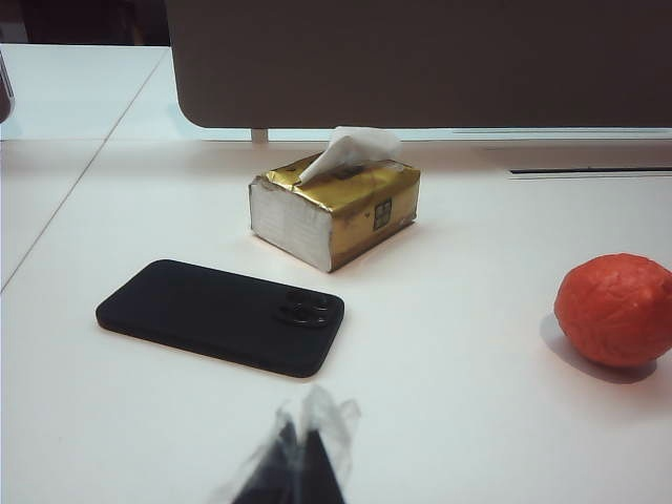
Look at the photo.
Operator: Which object is closer to the gripper's fingertips, the phone at pixel <248, 320> or the box at pixel <328, 219>?
Robot: The phone.
Operator: Please indicate whether the red fruit at pixel <614, 298> is to the right or left of the gripper jaws in the image.
Robot: Right.
Operator: When the red fruit at pixel <614, 298> is moved to the box at pixel <328, 219>, is the motion up or down in the image?
Robot: Up.
